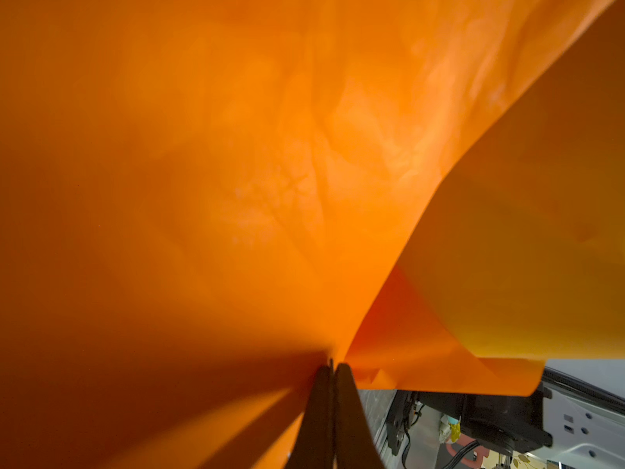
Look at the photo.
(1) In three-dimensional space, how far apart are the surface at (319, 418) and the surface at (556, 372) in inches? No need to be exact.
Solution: 29 inches
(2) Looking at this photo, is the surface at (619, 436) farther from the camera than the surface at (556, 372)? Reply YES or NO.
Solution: NO
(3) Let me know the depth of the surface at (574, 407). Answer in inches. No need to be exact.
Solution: 11 inches
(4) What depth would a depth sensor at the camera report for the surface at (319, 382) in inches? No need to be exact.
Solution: 3 inches
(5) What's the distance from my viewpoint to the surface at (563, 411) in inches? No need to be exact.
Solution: 11 inches
